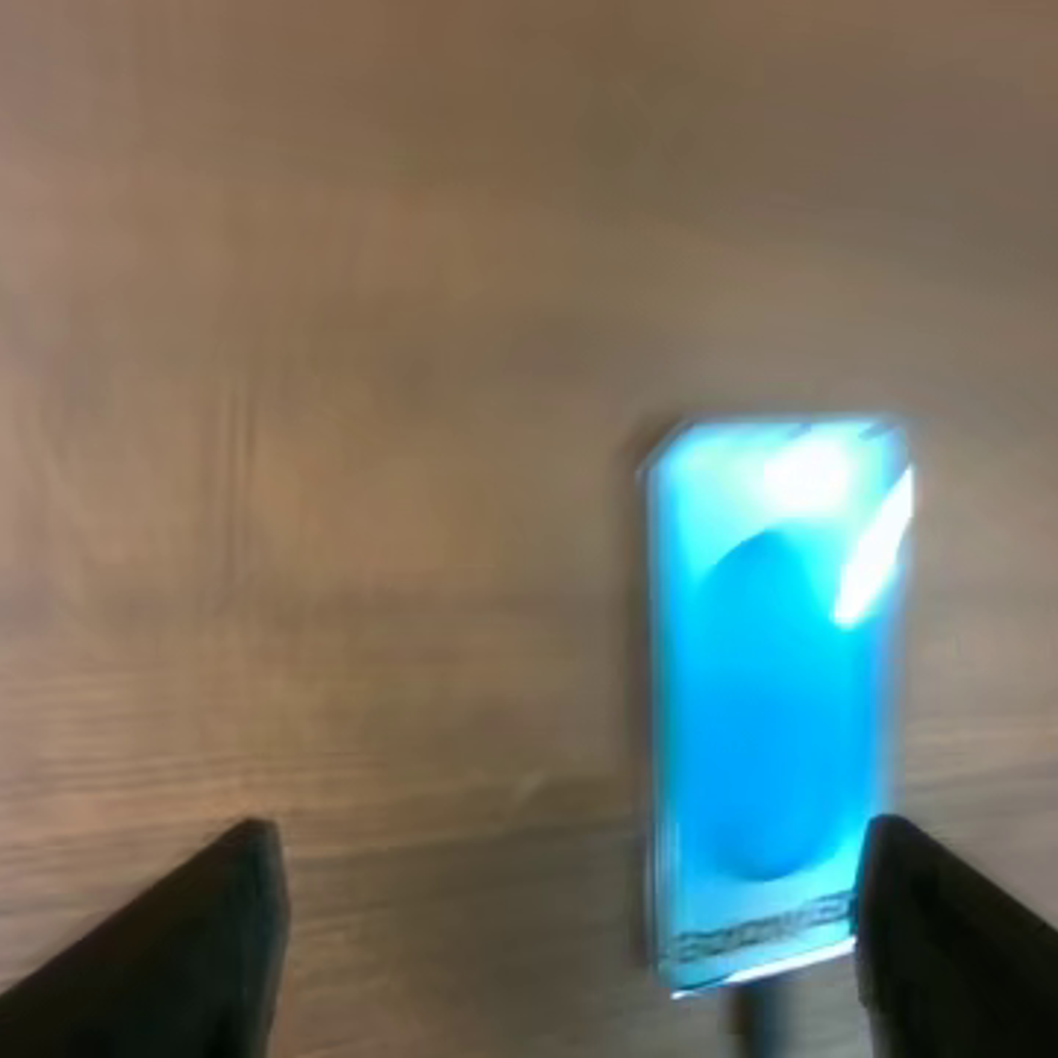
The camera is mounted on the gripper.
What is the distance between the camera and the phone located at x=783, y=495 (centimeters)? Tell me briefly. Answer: Seen from the camera, the phone located at x=783, y=495 lies at a depth of 25.2 cm.
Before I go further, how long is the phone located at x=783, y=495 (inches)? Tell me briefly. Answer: Judging from the image, the phone located at x=783, y=495 is about 6.0 in long.
